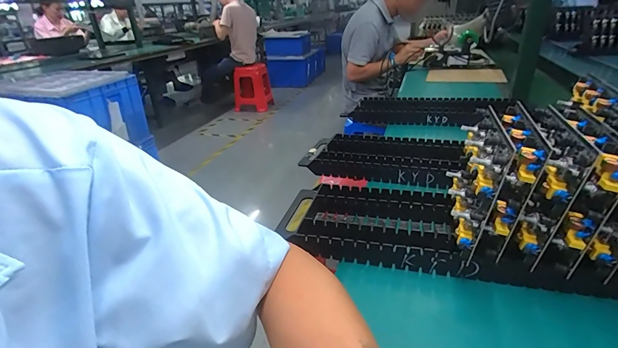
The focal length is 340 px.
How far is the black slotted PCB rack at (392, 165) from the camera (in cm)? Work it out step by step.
Edge pixels: (304, 156), (465, 167)
True size ≈ 30.5 cm
Apparent size = √((465 - 304)² + (167 - 156)²) = 161 px
Distance = focal length × true size / apparent size = 340 × 30.5 / 161 = 64.4 cm
